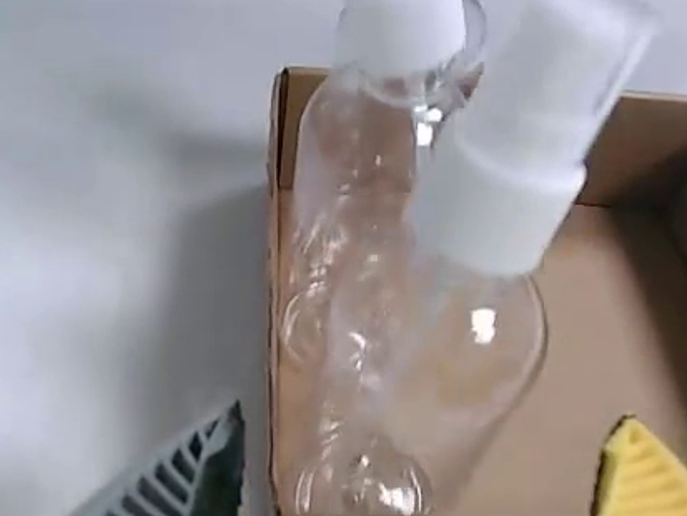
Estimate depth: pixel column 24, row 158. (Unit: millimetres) 247 millimetres
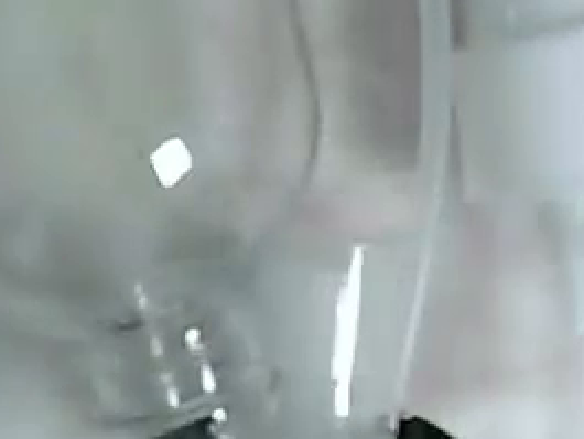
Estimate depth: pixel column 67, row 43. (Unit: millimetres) 124 millimetres
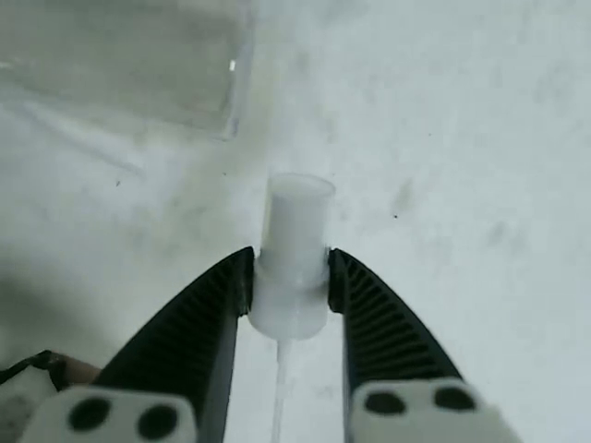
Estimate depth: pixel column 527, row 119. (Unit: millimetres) 154 millimetres
